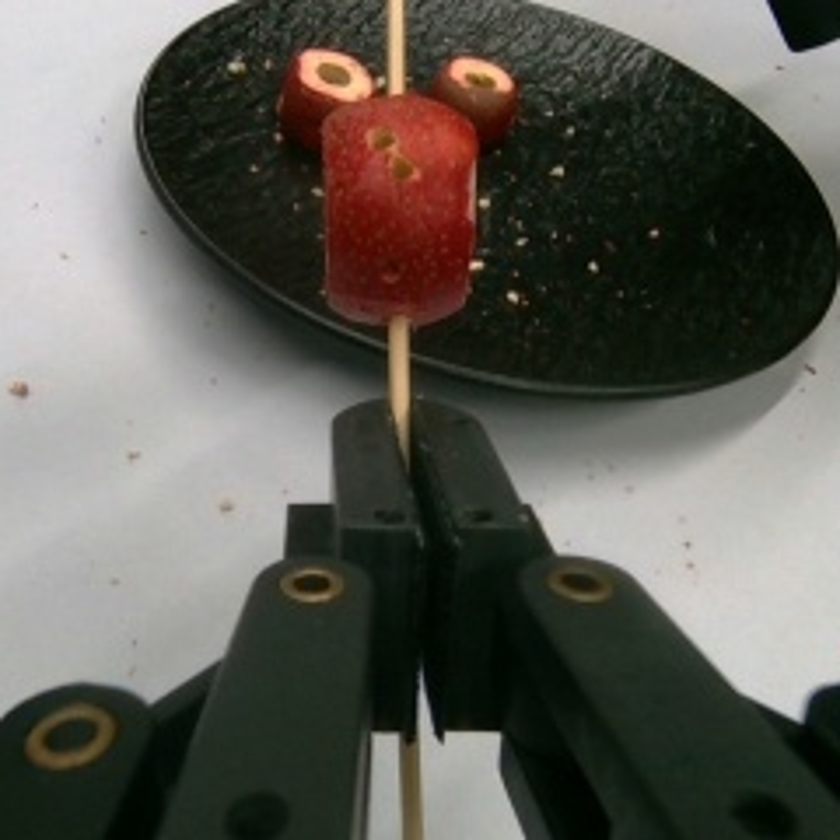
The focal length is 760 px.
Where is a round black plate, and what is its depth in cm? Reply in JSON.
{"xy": [656, 281], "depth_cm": 21.2}
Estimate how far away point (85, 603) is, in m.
0.145
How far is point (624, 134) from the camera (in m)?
0.263
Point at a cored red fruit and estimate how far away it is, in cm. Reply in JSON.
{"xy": [474, 85], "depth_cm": 24.8}
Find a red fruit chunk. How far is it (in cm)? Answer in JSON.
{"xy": [397, 138], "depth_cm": 8.4}
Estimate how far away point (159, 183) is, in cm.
19.1
